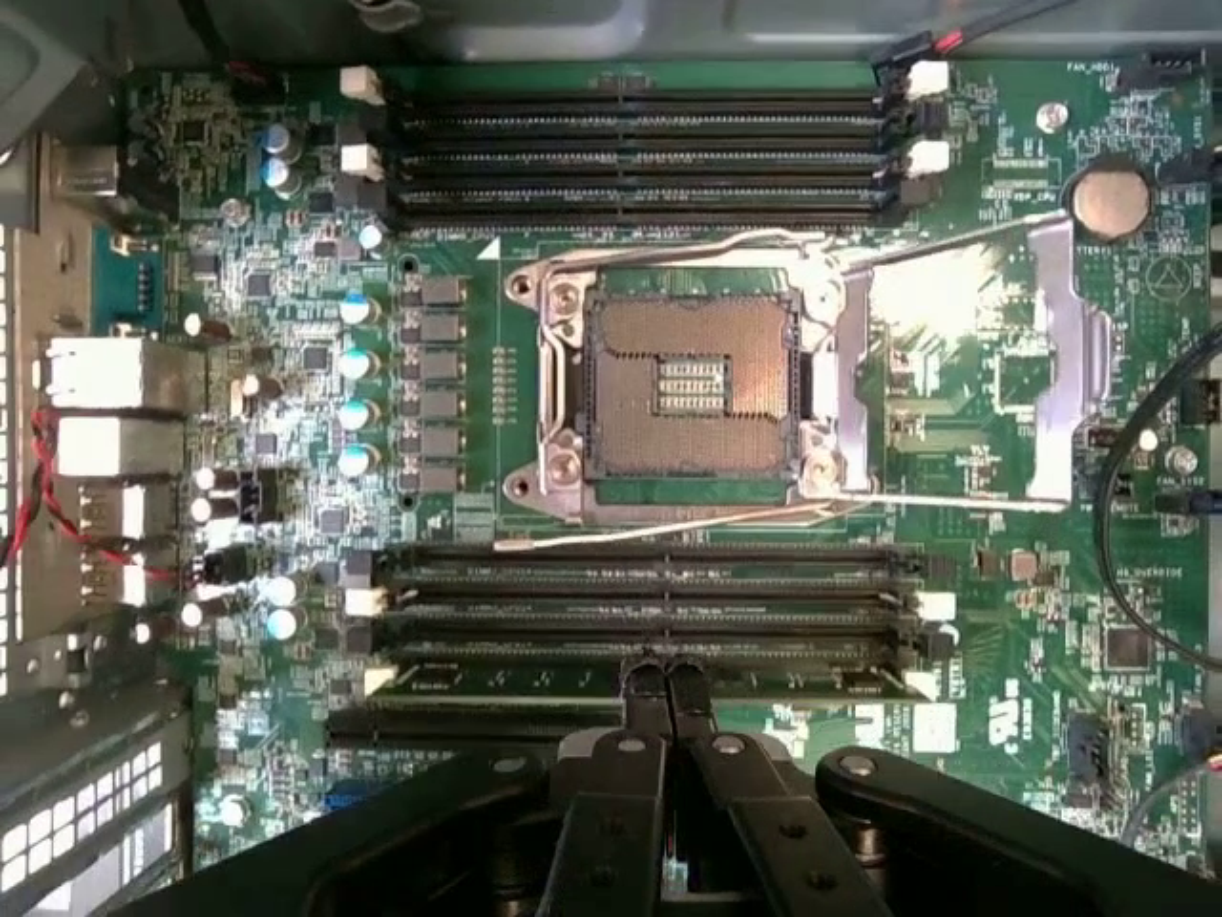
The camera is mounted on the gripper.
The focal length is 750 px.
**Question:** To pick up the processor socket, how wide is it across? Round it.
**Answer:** 6 centimeters

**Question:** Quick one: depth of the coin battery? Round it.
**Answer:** 20 centimeters

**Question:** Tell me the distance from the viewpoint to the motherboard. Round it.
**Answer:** 21 centimeters

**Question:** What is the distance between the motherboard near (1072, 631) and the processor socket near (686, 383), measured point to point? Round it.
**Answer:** 13 centimeters

